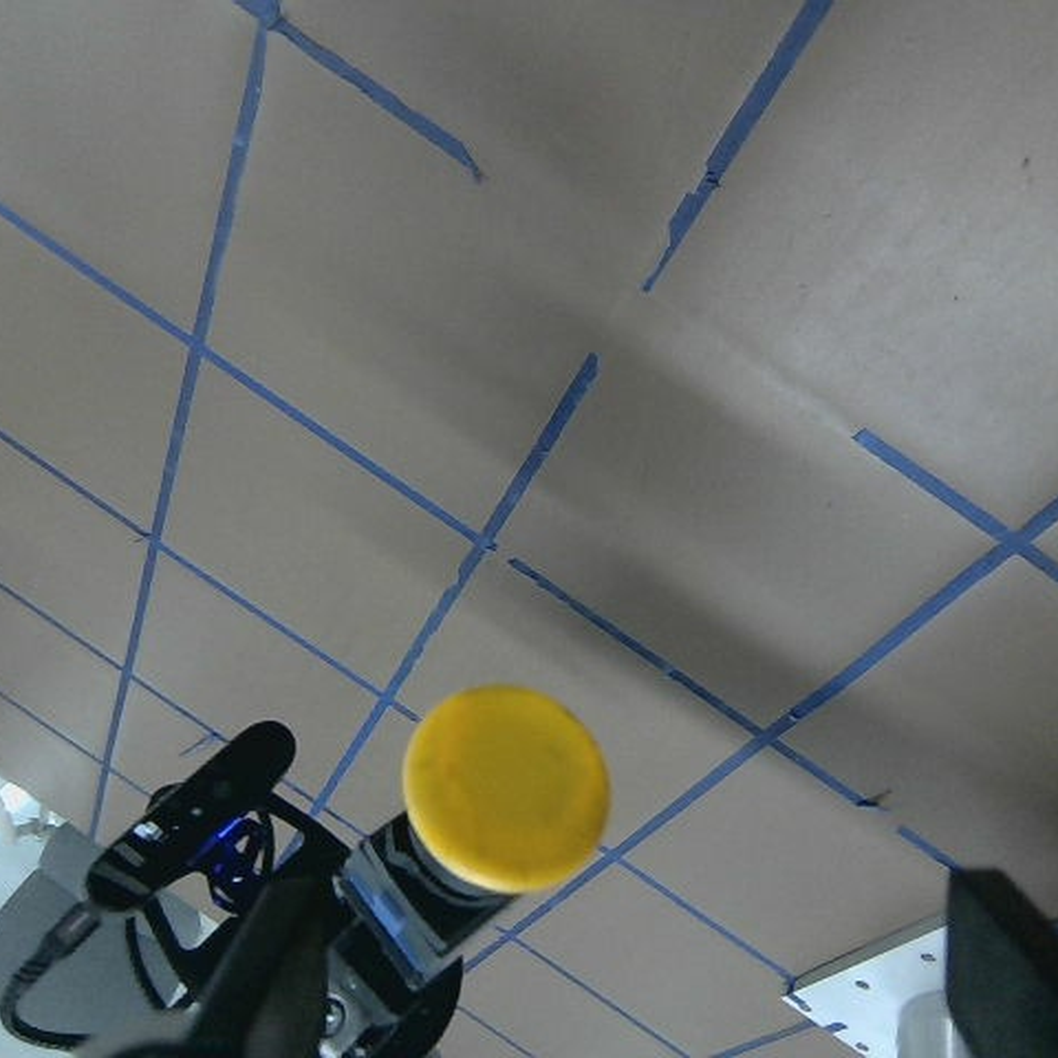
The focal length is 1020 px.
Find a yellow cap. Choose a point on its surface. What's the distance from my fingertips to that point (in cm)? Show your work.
Where the fingertips would meet: pixel (630, 905), depth ≈ 16.0 cm
Yellow cap: pixel (508, 794), depth ≈ 26.8 cm
Forward = object depth - fingertip depth = 26.8 - 16.0 = 10.8 cm
Right of the fingertips ≈ -2.5 cm
Down from the fingertips ≈ 1.2 cm
Straight-line distance = √(forward² + right² + down²) = √(10.8² + (-2.5)² + 1.2²) = 11.2 cm
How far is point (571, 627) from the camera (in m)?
0.72
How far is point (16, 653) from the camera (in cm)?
112.7
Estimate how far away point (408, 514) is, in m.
0.72
